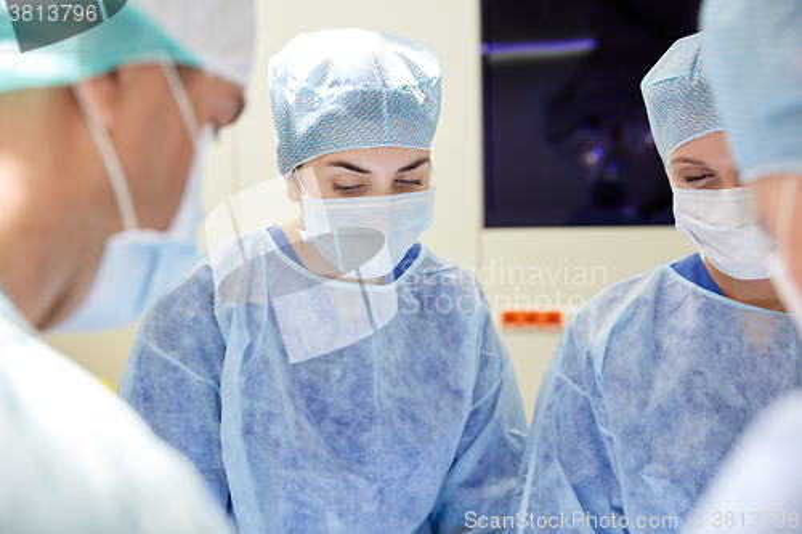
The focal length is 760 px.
Q: Measure the width of the blue surgical cap near (x=352, y=95) from the image.
1: 8.3 in
2: 4.9 in
A: 1
Q: For this photo, is the blue surgical cap near (x=352, y=95) or the mask ear loop near (x=108, y=159) closer to the camera?
1: the blue surgical cap
2: the mask ear loop
A: 2
Q: How far apart, point to point, are the mask ear loop near (x=108, y=159) and the blue surgical cap near (x=352, y=95)?
1: 34.9 in
2: 16.0 in
3: 7.3 in
A: 2
